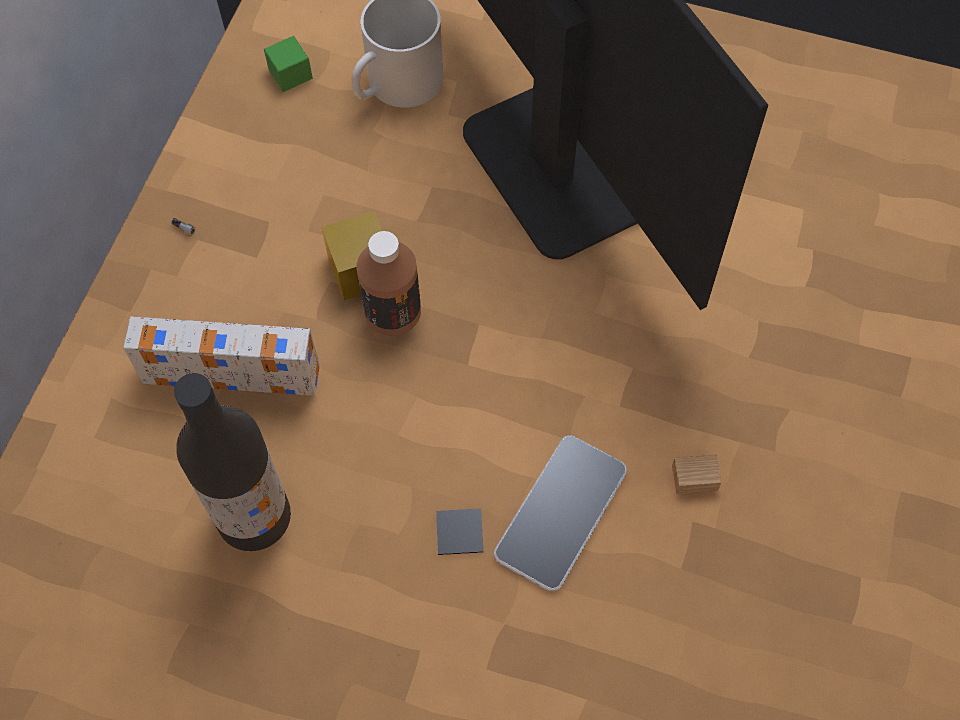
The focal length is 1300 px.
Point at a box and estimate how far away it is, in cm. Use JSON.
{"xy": [224, 355], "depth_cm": 131.1}
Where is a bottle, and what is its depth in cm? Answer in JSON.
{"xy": [230, 468], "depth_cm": 113.2}
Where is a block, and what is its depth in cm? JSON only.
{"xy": [696, 474], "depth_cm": 131.5}
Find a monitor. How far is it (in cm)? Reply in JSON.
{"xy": [631, 125], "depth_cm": 127.4}
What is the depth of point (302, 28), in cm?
160.5
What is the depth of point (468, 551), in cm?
130.1
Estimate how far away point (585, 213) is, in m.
1.470
